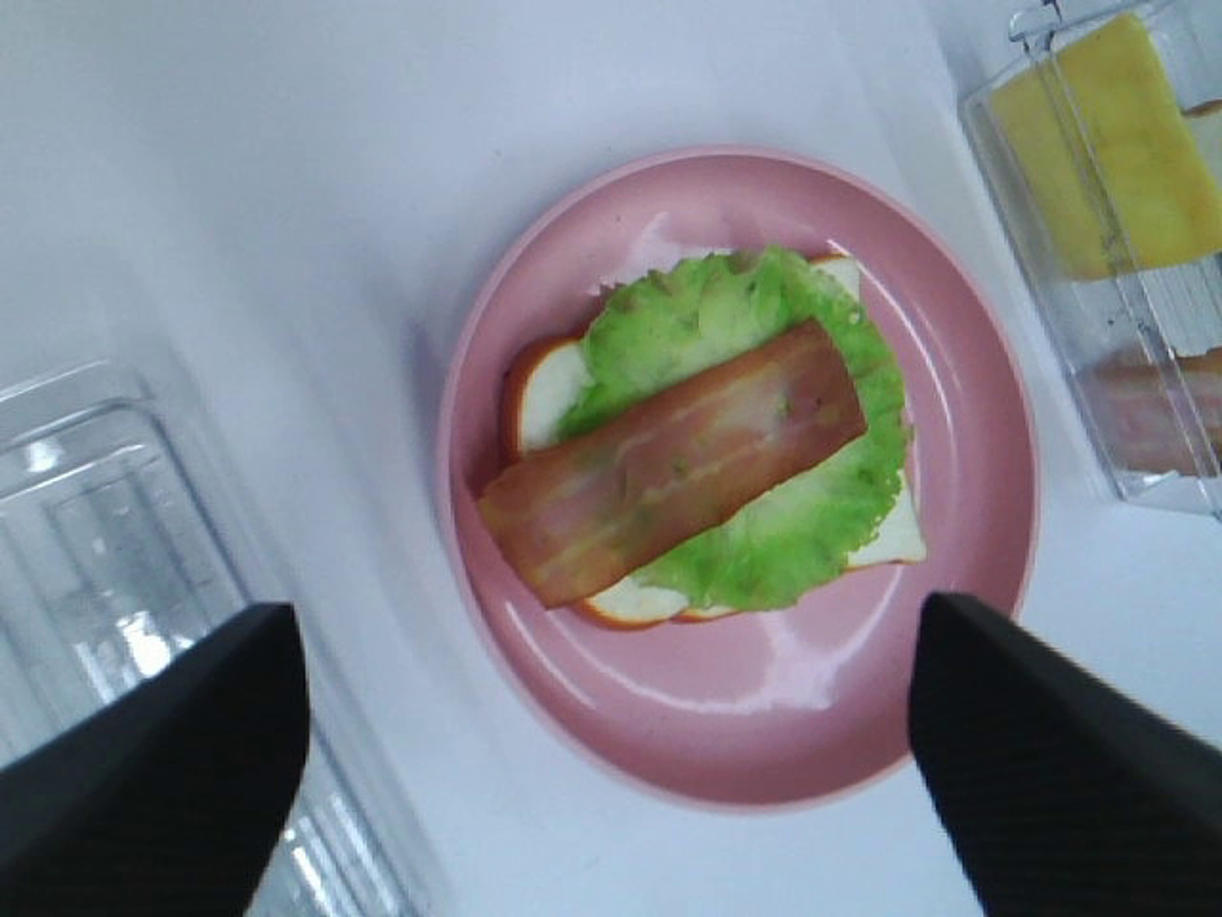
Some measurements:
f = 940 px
Q1. If the photo is trimmed a little at a time from the bottom, which of the lettuce or the bacon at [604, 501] gets cut off first?
A1. the bacon

Q2. Discarding the one that sits lower in the picture, which of the bacon or the lettuce is kept?
A2. the lettuce

